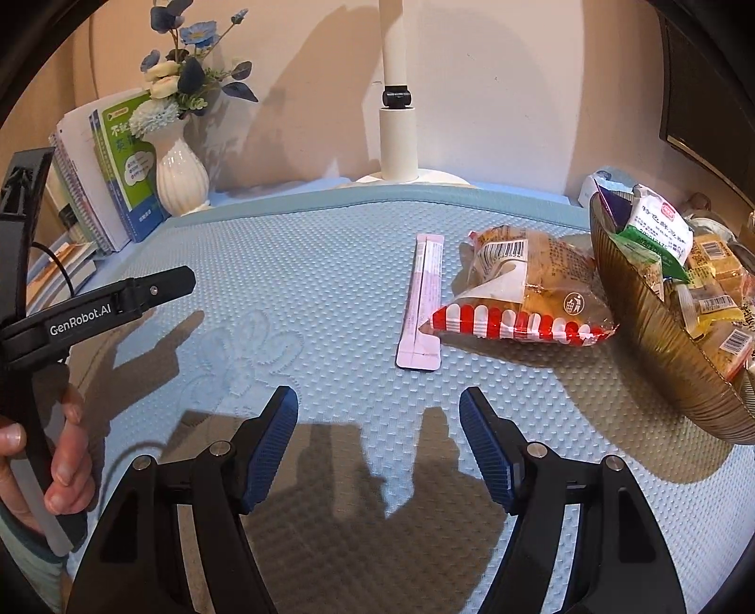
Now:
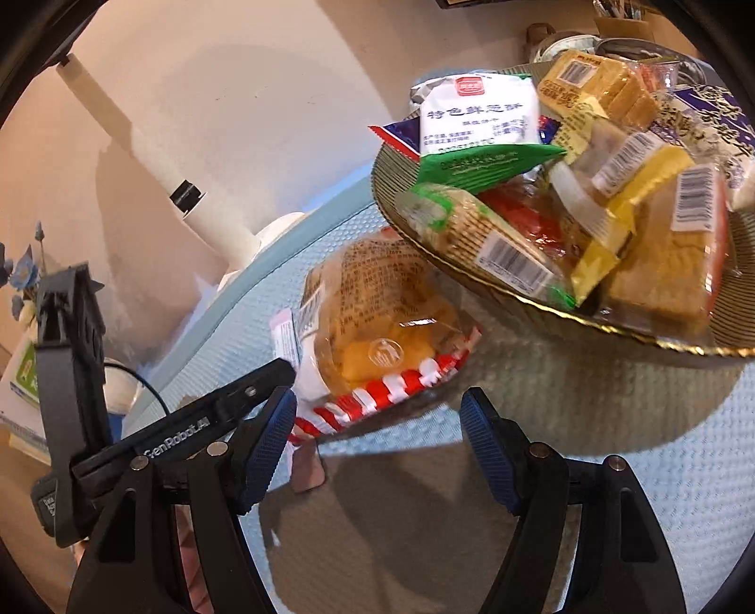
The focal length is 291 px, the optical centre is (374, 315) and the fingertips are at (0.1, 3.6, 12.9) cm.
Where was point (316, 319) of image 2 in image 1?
[524, 255]
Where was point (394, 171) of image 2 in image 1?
[602, 216]
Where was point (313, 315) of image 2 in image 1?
[518, 252]
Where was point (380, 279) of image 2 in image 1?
[578, 265]
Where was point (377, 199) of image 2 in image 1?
[590, 221]
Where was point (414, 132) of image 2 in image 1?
[618, 205]
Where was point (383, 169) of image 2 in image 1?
[596, 209]
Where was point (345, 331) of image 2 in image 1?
[554, 275]
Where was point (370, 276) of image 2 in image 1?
[572, 259]
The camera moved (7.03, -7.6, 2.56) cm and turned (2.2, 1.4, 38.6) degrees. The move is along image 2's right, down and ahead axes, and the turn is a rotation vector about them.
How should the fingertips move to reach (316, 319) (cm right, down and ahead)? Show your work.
In image 1: (524, 255)
Lens distortion: too large to triangulate
Depth by eye ≈ 12.8 cm
Right of the camera = (x - centre x) * depth / focal length = (316 - 374) * 12.8 / 291 = -2.6 cm
Down from the camera = (y - centre y) * depth / focal length = (319 - 315) * 12.8 / 291 = 0.2 cm
Offset = (right, down, depth) - fingertips = (-2.6, 0.2, 12.8) - (0.1, 3.6, 12.9) = (-2.7, -3.4, -0.1) cm
Between the fingers? no
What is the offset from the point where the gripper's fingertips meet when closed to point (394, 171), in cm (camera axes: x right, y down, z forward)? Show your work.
In image 1: (602, 216)
Lens distortion: too large to triangulate
Depth by eye ≈ 13.0 cm
Right of the camera ≈ 1.0 cm
Down from the camera ≈ -7.1 cm
Offset = (right, down, depth) - fingertips = (1.0, -7.1, 13.0) - (0.1, 3.6, 12.9) = (0.9, -10.7, 0.1) cm
Between the fingers? no
